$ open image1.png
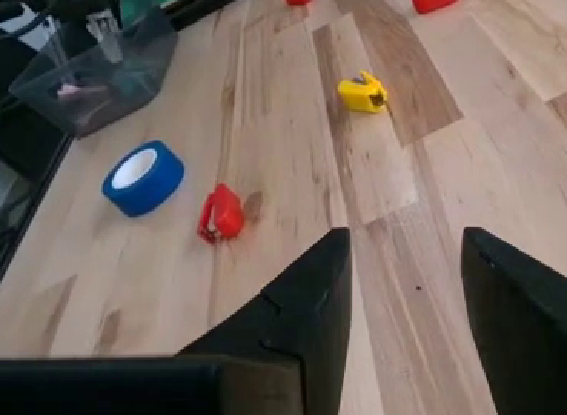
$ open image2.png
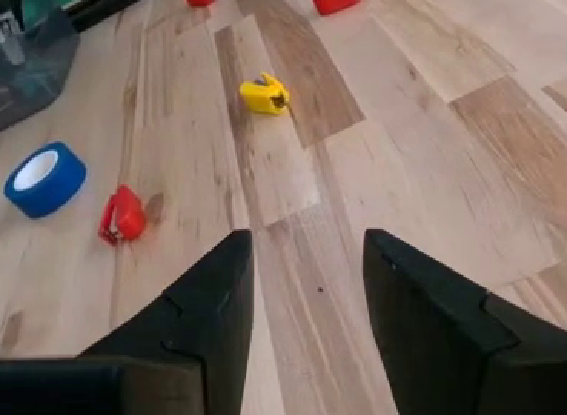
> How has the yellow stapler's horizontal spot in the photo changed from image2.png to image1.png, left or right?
right
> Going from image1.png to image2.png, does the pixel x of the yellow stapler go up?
no
